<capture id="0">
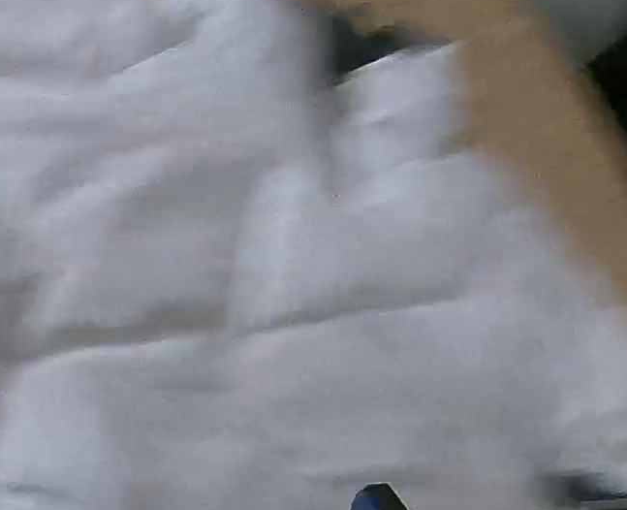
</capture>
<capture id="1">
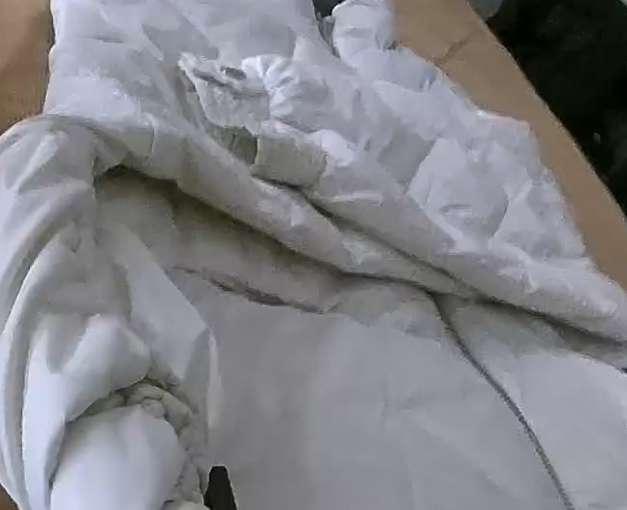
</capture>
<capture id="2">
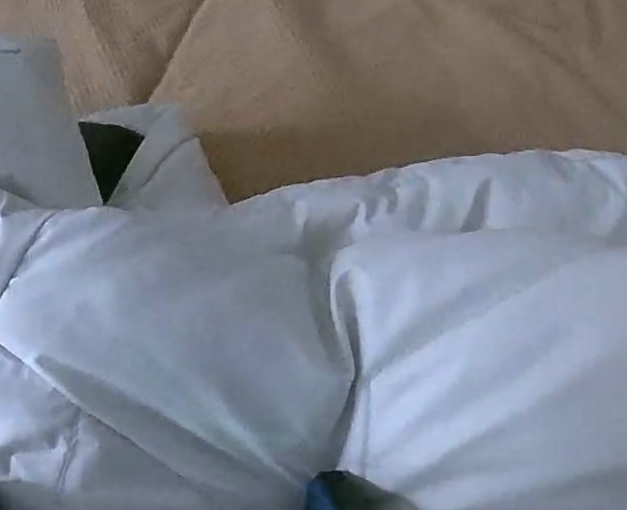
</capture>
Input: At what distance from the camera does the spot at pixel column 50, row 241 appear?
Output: 4.5 inches, roughly.
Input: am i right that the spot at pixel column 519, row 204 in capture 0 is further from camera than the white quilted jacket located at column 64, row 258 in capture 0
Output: yes
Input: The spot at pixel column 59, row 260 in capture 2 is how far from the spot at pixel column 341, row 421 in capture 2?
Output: Best guess: 2.6 inches.
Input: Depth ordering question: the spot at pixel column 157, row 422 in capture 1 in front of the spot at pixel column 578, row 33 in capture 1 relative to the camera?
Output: yes
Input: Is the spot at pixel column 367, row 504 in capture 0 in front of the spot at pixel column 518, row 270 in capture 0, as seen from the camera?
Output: yes
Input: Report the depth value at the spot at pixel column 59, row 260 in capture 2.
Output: Depth: 4.4 inches.
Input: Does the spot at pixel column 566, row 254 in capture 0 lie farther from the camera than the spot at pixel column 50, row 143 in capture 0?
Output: yes
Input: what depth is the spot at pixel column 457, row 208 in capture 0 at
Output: It's roughly 12.1 inches from the lens.
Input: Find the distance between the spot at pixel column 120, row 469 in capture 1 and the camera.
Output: 3.7 inches from the camera.
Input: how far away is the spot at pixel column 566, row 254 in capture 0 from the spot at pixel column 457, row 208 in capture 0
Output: roughly 4.6 inches
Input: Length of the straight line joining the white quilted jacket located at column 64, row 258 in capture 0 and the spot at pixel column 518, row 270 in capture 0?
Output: ~9.6 inches
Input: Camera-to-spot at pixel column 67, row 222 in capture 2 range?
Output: Approximately 4.6 inches.
